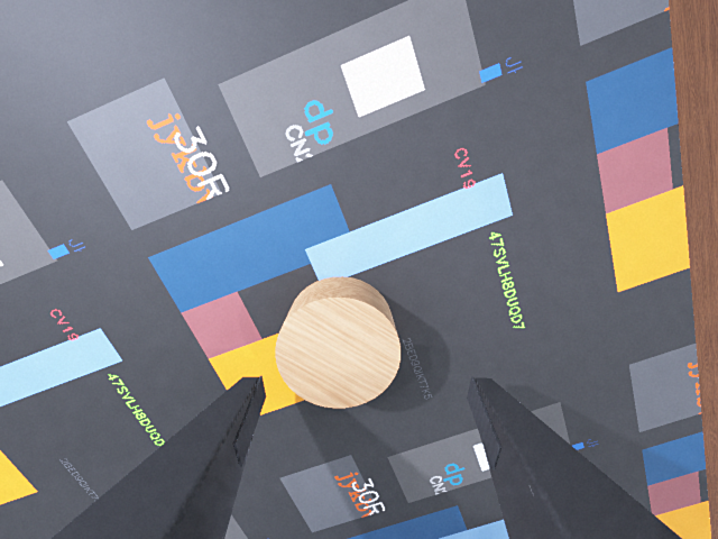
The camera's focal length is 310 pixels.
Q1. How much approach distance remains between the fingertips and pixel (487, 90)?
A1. approximately 4.3 cm

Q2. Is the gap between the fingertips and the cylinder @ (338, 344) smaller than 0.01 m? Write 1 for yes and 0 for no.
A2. 0

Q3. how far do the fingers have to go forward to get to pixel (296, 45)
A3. approximately 4.2 cm

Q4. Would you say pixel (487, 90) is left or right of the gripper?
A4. right

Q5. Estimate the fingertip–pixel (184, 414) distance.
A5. approximately 9.6 cm

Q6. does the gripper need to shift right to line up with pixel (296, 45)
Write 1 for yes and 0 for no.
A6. 0

